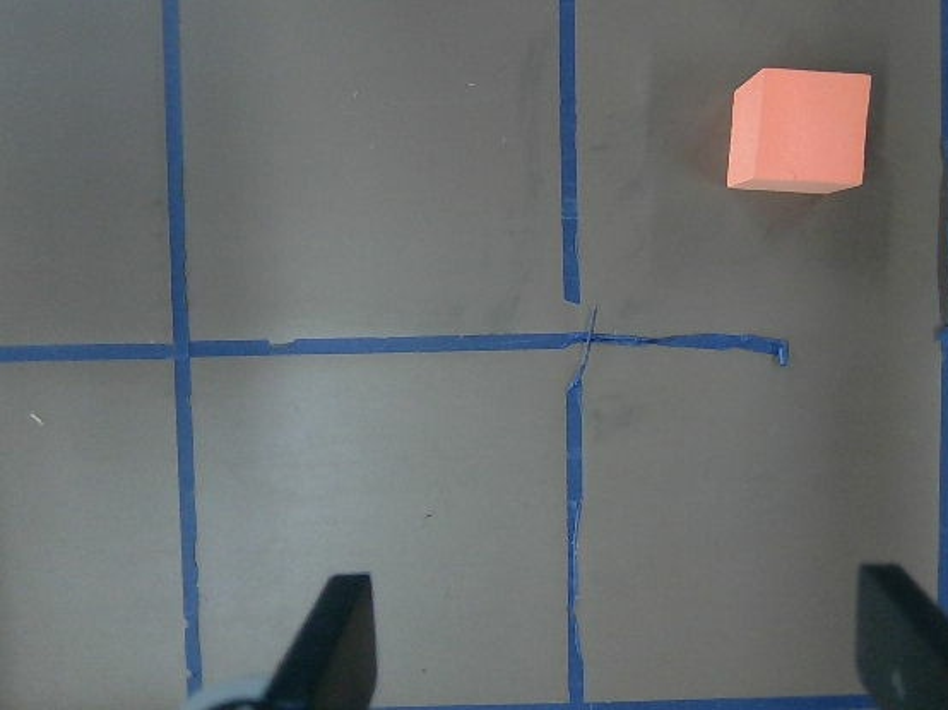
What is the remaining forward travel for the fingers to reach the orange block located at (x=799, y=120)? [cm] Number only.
28.5

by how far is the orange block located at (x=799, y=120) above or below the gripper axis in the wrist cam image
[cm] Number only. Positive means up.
+12.7

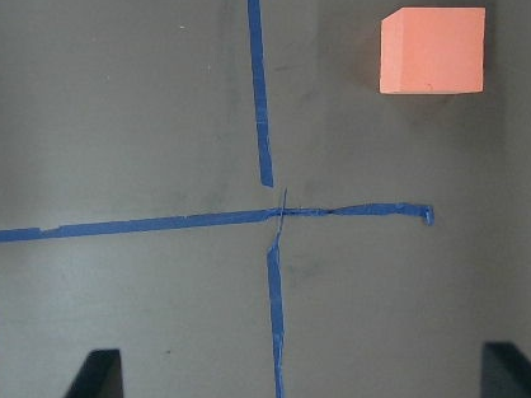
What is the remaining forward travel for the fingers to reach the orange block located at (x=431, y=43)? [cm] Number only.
27.1

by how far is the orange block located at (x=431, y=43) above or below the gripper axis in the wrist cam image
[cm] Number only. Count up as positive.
+10.3

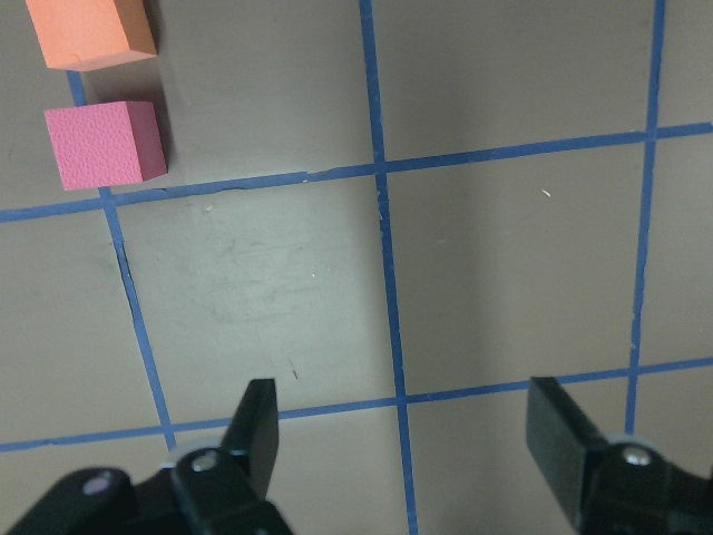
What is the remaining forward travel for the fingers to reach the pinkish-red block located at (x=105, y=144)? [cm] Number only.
24.1

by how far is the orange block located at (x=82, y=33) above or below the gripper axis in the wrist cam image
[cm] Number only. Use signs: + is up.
+15.4

